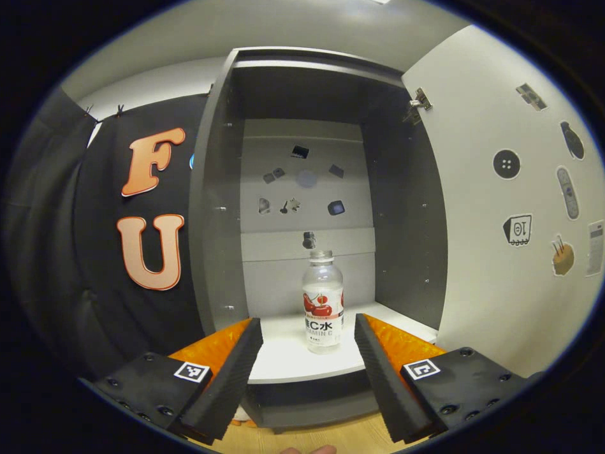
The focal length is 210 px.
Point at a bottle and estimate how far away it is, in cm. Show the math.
Position in the image: (322, 282)
Edges: (303, 302), (343, 301)
Size in pixels = √((343 − 303)² + (302 − 301)²) = 40 px
Actual size ≈ 6.5 cm
Distance = focal length × actual size / size in pixels = 210 × 6.5 / 40 = 34.1 cm
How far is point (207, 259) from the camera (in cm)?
22.0
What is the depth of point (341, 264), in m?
0.606
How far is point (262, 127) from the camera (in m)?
0.571
